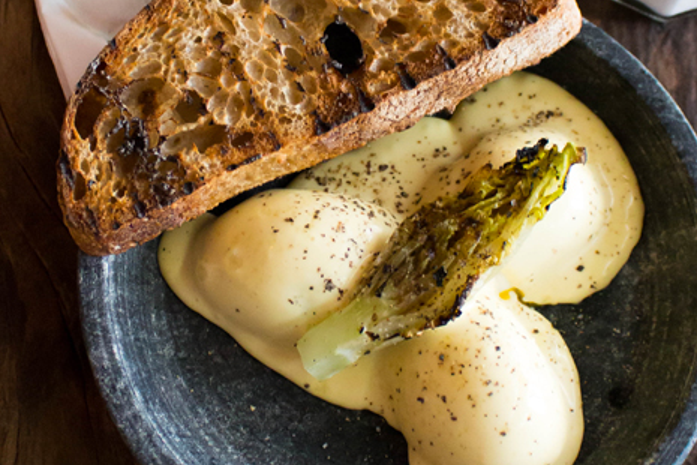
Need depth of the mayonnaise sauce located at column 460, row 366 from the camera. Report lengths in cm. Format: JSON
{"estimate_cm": 42.9}
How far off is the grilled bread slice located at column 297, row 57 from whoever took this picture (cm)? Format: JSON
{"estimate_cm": 46.0}
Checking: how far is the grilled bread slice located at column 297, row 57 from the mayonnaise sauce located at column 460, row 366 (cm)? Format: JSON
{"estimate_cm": 9.5}
